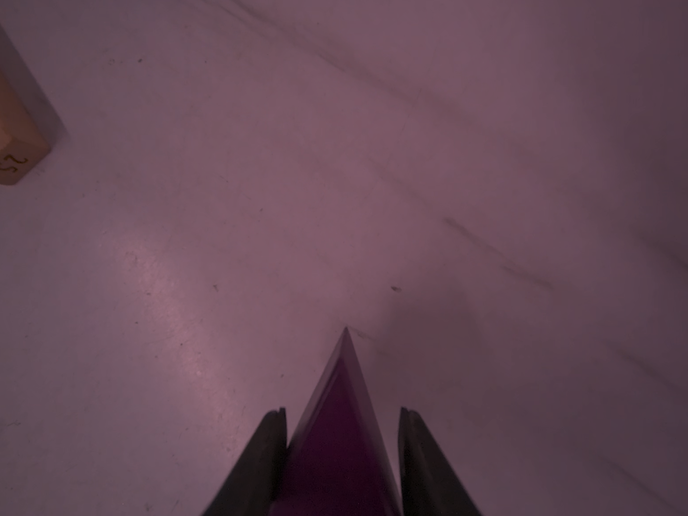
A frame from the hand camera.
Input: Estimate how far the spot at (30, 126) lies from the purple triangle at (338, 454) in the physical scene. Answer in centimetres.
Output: Best guess: 16.9 cm.
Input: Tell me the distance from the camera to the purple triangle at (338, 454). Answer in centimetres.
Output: About 7.3 cm.
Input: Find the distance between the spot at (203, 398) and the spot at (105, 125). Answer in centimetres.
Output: Approximately 11.4 cm.
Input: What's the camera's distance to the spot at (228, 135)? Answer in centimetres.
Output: Around 12.2 cm.
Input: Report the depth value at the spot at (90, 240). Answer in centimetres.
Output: 12.7 cm, roughly.
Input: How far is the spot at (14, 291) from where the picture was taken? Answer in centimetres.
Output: It's roughly 13.1 cm from the lens.
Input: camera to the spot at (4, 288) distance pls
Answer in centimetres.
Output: It's roughly 13.1 cm from the lens.
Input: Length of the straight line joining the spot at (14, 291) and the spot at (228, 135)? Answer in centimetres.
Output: roughly 11.5 cm
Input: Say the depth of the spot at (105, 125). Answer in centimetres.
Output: Roughly 12.6 cm from the viewpoint.
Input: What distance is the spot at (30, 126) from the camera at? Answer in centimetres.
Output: That's 12.5 cm.
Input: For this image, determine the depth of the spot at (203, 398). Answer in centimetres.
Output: Somewhere near 12.5 cm.
